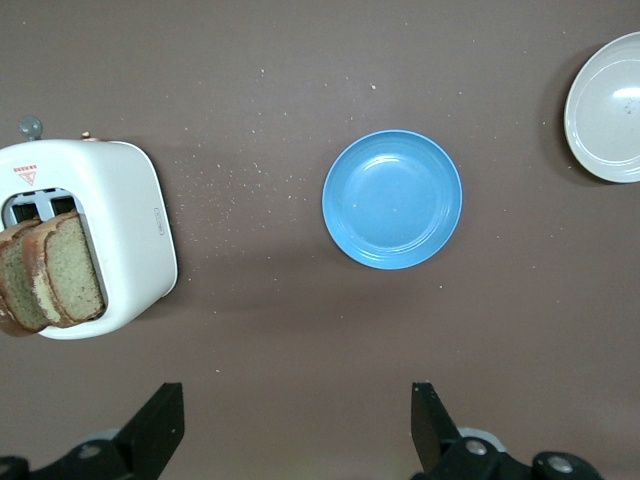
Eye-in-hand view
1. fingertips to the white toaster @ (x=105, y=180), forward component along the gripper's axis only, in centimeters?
about 26.7 centimeters
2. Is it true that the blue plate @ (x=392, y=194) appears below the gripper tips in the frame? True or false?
false
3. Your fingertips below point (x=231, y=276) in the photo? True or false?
true
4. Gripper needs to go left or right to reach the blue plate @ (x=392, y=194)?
right
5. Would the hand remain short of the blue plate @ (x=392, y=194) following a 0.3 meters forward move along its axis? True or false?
true
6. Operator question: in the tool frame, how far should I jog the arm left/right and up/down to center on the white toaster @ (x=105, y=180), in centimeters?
22.9 centimeters to the left; 10.9 centimeters up
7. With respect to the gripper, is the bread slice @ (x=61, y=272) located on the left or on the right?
left
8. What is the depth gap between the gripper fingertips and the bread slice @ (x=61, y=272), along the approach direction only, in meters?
about 0.209 meters
